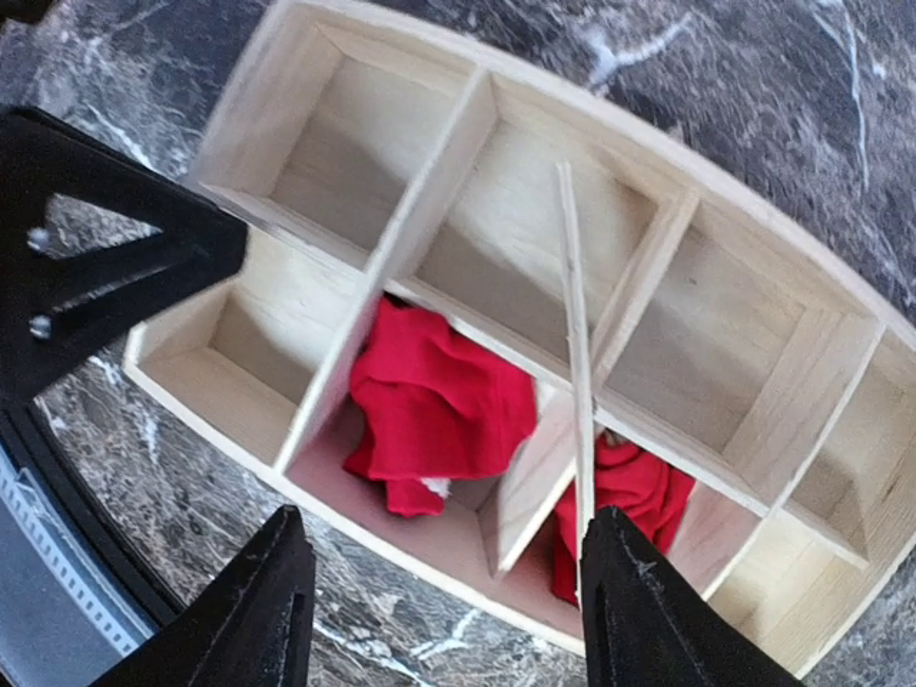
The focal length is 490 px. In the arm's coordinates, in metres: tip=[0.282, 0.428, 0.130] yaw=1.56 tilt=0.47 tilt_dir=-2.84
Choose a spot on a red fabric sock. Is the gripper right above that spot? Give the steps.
Red fabric sock: pixel (450, 411)
Going straight down, the gripper lands at: (492, 386)
Gap right in the image ≈ -0.014 m
Gap up in the image ≈ -0.008 m
Image right, in the arm's axes = (cos(yaw), sin(yaw)) = (cos(1.56), sin(1.56)) = (0.011, 1.000)
Image up, in the arm's axes = (-sin(yaw), cos(yaw)) = (-1.000, 0.011)
Move = gap right × image right + gap up × image up = -0.014 × (0.011, 1.000) + (-0.008) × (-1.000, 0.011) = (0.008, -0.014) m
Goal = tip + move = (0.282, 0.428) + (0.008, -0.014) = (0.290, 0.414) m
Length of the move = √(0.008² + (-0.014)²) = 0.016 m
Lined up (within 0.02 m)? 0.016 < 0.02, so yes
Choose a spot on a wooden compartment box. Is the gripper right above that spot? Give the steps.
Wooden compartment box: pixel (392, 156)
Going straight down, the gripper lands at: (492, 386)
Gap right in the image ≈ -0.042 m
Gap up in the image ≈ 0.088 m
Image right, in the arm's axes = (cos(yaw), sin(yaw)) = (cos(1.56), sin(1.56)) = (0.011, 1.000)
Image up, in the arm's axes = (-sin(yaw), cos(yaw)) = (-1.000, 0.011)
Move = gap right × image right + gap up × image up = -0.042 × (0.011, 1.000) + 0.088 × (-1.000, 0.011) = (-0.088, -0.041) m
Goal = tip + move = (0.282, 0.428) + (-0.088, -0.041) = (0.194, 0.387) m
Length of the move = √((-0.088)² + (-0.041)²) = 0.097 m
Lined up (within 0.02 m)? 0.097 ≥ 0.02, so no
